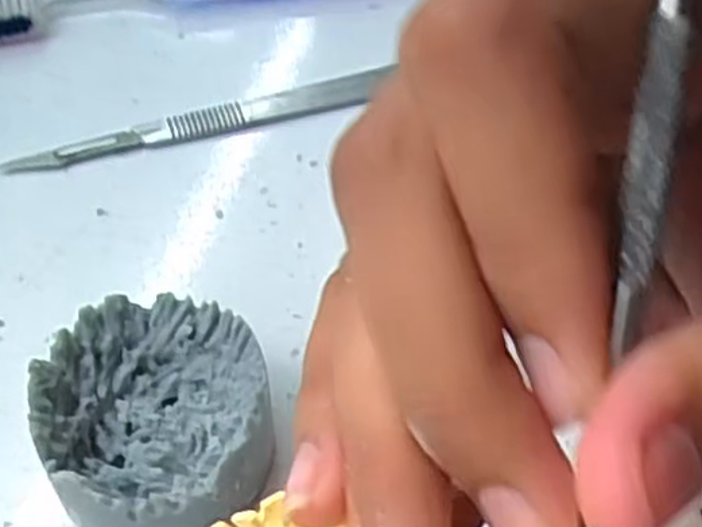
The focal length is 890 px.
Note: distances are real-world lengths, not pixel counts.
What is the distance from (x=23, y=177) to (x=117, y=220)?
0.034 metres

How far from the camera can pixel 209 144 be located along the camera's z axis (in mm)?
267

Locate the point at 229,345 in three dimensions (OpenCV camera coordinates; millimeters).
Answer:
(-27, 18, 197)

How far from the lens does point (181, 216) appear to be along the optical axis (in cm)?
24.8

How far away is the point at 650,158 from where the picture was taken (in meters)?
0.099

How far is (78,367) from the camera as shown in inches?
7.75

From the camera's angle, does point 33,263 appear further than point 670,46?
Yes

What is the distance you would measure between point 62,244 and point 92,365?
0.189ft

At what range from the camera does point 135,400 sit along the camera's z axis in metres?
0.201

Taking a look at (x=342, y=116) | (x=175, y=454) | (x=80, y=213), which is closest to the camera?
(x=175, y=454)

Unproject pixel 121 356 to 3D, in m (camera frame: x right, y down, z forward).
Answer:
(-0.052, 0.021, 0.201)

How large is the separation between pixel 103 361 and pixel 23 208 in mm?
73

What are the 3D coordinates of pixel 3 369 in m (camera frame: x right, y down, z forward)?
(-0.086, 0.026, 0.218)

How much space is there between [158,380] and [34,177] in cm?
8.9

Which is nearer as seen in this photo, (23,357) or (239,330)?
(239,330)

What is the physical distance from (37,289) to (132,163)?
2.00 inches

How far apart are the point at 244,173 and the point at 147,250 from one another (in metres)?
0.039

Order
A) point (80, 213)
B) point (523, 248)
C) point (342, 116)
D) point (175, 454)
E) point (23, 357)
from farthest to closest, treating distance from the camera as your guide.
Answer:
point (342, 116), point (80, 213), point (23, 357), point (175, 454), point (523, 248)

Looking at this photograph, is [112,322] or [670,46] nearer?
[670,46]

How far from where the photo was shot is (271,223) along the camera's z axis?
0.821 ft

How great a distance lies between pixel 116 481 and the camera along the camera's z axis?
19.0 cm

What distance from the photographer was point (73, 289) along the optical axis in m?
0.234

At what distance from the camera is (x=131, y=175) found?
0.854 ft
